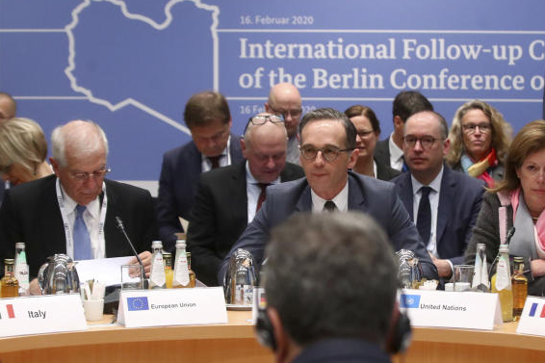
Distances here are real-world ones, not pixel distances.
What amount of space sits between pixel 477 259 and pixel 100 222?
210cm

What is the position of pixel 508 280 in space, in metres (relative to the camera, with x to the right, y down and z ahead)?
(0.77, 0.32, 6.85)

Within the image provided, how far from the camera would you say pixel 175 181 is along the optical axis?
1083 cm

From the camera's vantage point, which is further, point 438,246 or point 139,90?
point 139,90

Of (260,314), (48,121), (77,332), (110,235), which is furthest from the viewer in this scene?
(48,121)

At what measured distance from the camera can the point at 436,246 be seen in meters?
9.64

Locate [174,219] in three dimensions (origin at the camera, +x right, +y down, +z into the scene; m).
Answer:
(-0.51, 0.20, 10.90)

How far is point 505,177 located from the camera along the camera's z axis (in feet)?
27.4

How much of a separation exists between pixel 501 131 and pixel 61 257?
443 centimetres

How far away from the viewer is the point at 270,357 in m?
6.62

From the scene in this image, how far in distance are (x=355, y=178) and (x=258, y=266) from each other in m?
0.83

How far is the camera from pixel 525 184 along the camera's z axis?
26.6 ft

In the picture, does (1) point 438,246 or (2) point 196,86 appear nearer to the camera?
(1) point 438,246

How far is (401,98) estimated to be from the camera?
38.3 ft

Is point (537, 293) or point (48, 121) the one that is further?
point (48, 121)

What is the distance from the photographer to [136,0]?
12324mm

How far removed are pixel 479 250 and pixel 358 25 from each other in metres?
5.44

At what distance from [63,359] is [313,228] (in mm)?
3736

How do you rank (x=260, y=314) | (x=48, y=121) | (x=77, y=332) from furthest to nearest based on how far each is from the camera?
(x=48, y=121), (x=77, y=332), (x=260, y=314)

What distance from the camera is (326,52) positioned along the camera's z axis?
1242cm

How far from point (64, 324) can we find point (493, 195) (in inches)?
97.2

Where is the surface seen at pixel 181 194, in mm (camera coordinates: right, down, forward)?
(-470, 70, 10825)

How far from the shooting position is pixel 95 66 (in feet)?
40.3
